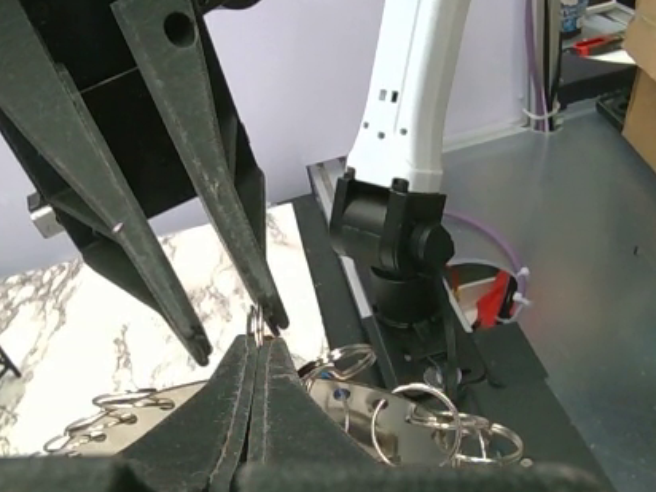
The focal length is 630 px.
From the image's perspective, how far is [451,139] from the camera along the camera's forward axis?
0.812 m

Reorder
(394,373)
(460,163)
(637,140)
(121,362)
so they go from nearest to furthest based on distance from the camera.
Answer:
(394,373) → (121,362) → (637,140) → (460,163)

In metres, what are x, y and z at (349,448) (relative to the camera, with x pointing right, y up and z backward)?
(0.003, -0.027, -0.083)

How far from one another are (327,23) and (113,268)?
597mm

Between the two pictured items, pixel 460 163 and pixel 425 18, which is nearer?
pixel 425 18

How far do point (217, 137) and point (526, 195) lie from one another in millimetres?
593

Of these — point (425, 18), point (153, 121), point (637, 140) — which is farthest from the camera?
point (637, 140)

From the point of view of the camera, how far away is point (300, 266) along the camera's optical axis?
67.5cm

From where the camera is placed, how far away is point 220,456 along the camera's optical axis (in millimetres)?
77

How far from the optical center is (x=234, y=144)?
19.2 cm

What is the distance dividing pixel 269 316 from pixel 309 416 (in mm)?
64

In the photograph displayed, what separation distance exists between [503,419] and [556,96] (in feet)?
1.550

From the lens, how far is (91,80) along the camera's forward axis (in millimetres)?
170

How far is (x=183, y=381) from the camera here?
568mm

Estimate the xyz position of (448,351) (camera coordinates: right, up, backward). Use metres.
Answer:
(0.098, -0.087, -0.516)

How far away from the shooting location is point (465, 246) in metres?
0.651

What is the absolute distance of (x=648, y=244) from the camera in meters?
0.602

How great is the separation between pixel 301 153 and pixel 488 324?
35.9 centimetres

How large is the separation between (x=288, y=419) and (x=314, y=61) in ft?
2.289

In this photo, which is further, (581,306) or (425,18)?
(581,306)

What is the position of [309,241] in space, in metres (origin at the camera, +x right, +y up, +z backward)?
(-0.022, 0.005, -0.712)

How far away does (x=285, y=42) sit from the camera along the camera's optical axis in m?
0.725

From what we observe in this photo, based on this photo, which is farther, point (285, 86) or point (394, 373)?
point (285, 86)
